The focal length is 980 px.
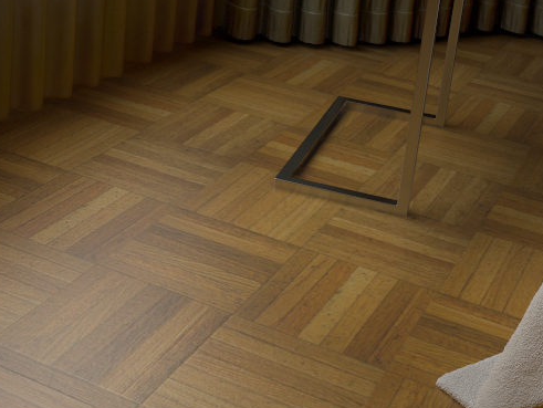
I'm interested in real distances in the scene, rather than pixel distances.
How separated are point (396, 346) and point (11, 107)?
1053 millimetres

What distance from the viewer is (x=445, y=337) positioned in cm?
159

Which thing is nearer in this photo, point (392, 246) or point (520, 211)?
point (392, 246)

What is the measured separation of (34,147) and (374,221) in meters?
0.73

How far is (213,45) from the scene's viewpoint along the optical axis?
9.26 feet

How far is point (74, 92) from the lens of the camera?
2.38 m

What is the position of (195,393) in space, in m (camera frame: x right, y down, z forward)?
(-0.11, 0.26, 1.41)

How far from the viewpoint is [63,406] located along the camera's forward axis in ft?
4.47

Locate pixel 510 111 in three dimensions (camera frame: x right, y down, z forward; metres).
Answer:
(0.63, -0.24, 2.56)

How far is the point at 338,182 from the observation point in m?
2.06

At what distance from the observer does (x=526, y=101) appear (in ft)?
8.69

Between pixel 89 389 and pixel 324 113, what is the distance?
119 cm

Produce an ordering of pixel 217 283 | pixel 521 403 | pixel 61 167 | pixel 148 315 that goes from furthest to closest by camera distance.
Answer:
pixel 61 167 > pixel 217 283 > pixel 148 315 > pixel 521 403

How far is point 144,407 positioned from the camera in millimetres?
1377

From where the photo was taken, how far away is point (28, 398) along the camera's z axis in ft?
4.50

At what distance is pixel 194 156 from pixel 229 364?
2.38 ft

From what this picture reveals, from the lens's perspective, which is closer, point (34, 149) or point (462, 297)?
point (462, 297)

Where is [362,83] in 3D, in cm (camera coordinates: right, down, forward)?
(25, -33, 265)

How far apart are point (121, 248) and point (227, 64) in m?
1.05

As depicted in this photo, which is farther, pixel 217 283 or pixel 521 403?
pixel 217 283

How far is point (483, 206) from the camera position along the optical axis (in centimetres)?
203

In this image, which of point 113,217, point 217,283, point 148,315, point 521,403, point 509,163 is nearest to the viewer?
point 521,403

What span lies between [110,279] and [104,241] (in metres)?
0.12
